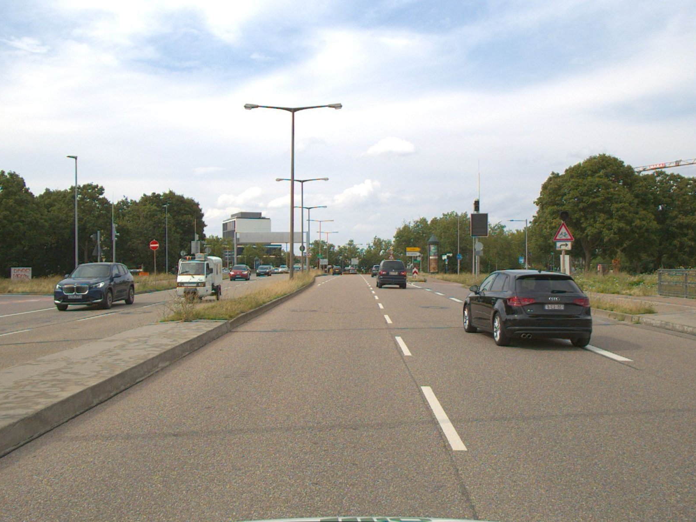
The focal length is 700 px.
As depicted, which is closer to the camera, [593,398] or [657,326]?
[593,398]

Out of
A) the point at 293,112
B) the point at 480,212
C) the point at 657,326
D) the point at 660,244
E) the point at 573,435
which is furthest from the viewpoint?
the point at 660,244

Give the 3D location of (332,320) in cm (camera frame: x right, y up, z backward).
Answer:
(-41, -149, -1837)

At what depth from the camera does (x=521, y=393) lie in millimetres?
8464

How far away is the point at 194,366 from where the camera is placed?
10084mm

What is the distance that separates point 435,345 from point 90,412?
7.45m

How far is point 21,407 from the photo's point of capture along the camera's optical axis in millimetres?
6236

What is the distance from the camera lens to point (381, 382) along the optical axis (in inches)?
361

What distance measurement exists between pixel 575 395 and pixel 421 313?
43.8ft

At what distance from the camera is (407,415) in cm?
710

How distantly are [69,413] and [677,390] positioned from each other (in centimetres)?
708

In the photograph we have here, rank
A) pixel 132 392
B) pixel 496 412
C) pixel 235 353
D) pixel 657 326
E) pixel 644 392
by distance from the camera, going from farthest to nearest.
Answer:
pixel 657 326, pixel 235 353, pixel 644 392, pixel 132 392, pixel 496 412

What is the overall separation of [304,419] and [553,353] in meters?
6.76

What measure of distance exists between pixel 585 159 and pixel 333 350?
6778cm

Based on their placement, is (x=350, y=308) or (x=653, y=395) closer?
(x=653, y=395)

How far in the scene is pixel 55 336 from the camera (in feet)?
48.7

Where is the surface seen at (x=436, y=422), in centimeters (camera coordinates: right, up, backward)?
(85, -148, -678)

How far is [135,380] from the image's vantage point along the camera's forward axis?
8510mm

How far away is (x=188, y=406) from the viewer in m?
7.35

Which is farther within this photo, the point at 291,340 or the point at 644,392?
the point at 291,340

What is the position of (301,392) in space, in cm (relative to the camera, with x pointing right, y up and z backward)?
(-54, -147, -824)

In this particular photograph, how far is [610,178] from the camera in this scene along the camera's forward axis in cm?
7089

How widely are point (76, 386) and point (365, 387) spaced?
337cm
